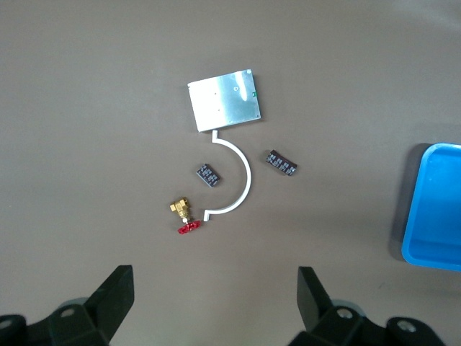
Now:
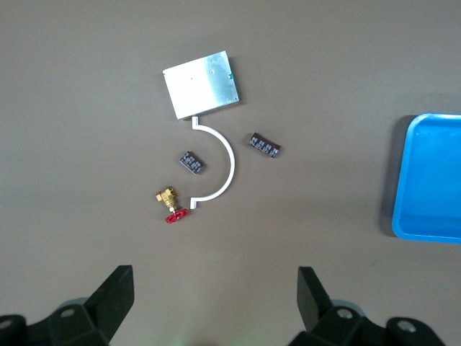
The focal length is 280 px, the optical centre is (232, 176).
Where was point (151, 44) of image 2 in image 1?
[177, 57]
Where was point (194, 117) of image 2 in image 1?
[214, 130]
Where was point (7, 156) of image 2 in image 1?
[23, 156]
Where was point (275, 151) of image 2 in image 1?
[292, 169]
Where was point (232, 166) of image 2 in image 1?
[248, 182]
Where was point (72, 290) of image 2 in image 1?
[76, 295]
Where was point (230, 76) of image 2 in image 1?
[254, 93]
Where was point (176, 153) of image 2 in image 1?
[193, 164]
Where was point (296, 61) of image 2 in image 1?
[318, 84]
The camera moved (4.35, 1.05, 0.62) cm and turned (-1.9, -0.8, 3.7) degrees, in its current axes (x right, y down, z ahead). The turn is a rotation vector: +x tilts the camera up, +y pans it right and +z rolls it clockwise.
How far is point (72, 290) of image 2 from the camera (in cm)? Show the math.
Same point in image 1: (76, 295)
Lens distortion: small
Without the rotation = (76, 295) rotated by (1.9, 0.8, -3.7) degrees = (91, 293)
Shift in x = 91 - 72 = 19 px
Pixels from centre = 91 - 232 = -141 px
Depth = (focal length * move right - pixels from centre * move ahead) / shift = (280 * 4.35 - (-141) * 0.62) / 19 = (1218 - (-87.42)) / 19 = 1305.42 / 19 = 68.7 cm
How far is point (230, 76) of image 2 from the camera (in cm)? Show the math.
Same point in image 1: (254, 93)
Lens distortion: small
Without the rotation = (254, 93) rotated by (1.9, 0.8, -3.7) degrees = (252, 81)
Shift in x = 252 - 230 = 22 px
Pixels from centre = 252 - 232 = 20 px
Depth = (focal length * move right - pixels from centre * move ahead) / shift = (280 * 4.35 - 20 * 0.62) / 22 = (1218 - 12.4) / 22 = 1205.6 / 22 = 54.8 cm
